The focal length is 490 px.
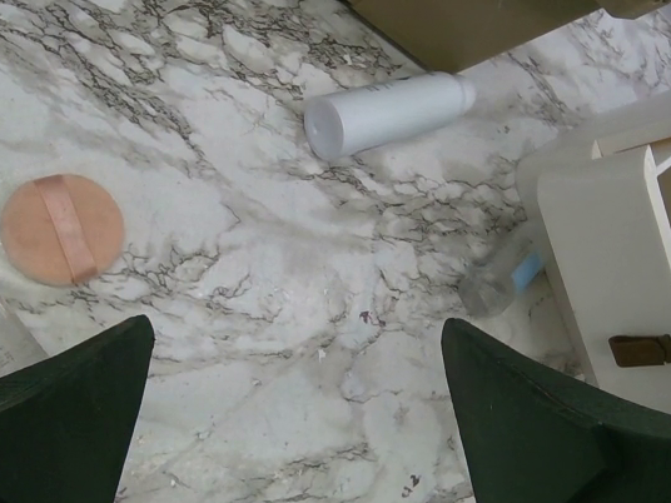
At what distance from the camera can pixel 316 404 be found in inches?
13.28

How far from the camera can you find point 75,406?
3.92 inches

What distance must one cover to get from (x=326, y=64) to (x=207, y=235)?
6.38 inches

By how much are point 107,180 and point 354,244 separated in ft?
0.57

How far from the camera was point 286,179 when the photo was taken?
0.34 metres

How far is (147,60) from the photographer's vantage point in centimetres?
29.7

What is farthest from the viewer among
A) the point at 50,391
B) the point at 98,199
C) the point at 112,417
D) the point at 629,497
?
the point at 98,199

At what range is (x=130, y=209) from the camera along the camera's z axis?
283 millimetres

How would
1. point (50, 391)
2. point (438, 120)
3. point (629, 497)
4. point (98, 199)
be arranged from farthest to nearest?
point (438, 120), point (98, 199), point (50, 391), point (629, 497)

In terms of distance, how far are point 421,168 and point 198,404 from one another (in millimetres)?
254

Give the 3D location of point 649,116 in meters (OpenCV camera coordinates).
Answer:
(0.259, -0.111, 0.414)

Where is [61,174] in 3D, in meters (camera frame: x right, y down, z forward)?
(-0.146, -0.041, 0.257)

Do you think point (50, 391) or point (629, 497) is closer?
point (629, 497)

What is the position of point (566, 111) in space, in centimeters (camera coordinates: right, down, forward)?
(24.9, -15.0, 53.9)

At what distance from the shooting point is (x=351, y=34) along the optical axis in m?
0.39

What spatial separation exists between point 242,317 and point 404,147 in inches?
7.69

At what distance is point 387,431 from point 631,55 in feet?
1.87

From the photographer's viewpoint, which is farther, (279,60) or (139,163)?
(279,60)

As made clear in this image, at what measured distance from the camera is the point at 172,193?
11.69 inches

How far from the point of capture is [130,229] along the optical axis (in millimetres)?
282

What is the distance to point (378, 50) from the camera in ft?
1.31

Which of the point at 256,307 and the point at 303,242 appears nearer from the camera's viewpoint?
the point at 256,307

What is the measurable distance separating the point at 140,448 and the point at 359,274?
7.37 inches
